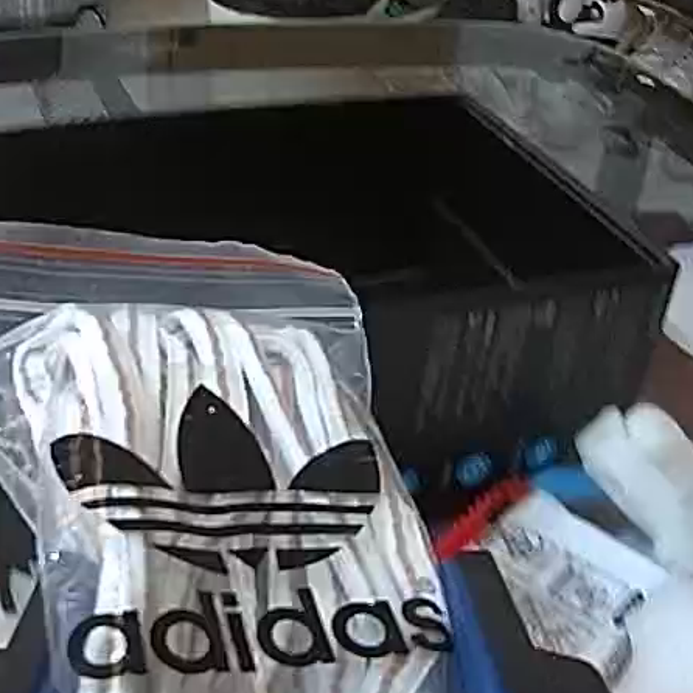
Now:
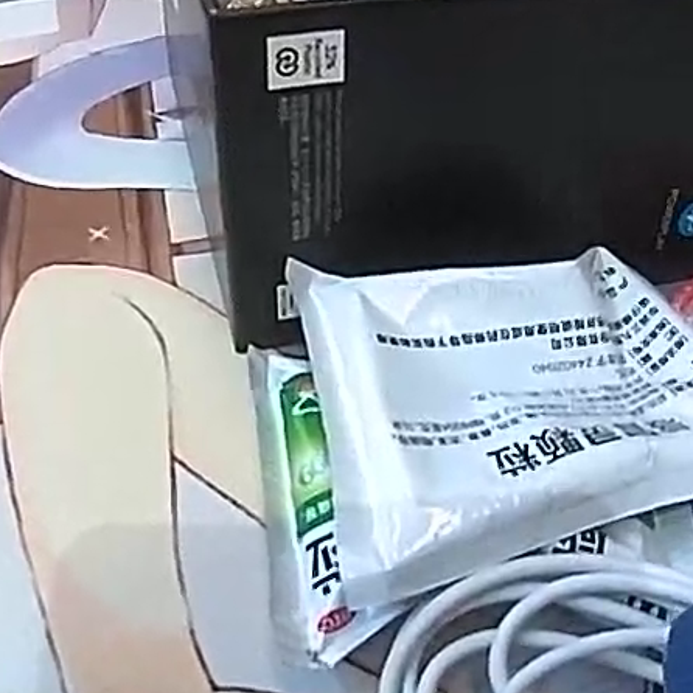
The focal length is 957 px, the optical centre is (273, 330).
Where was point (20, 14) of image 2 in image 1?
out of view
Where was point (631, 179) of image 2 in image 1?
hidden
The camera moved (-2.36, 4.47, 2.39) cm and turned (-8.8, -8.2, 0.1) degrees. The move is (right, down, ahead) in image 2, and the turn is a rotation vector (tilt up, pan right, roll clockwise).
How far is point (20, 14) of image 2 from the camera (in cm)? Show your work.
Same point in image 1: out of view, so can't triangulate
Depth by eye ~ 31.7 cm
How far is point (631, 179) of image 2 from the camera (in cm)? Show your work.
Same point in image 1: hidden, so can't triangulate
Depth by eye ~ 18.0 cm
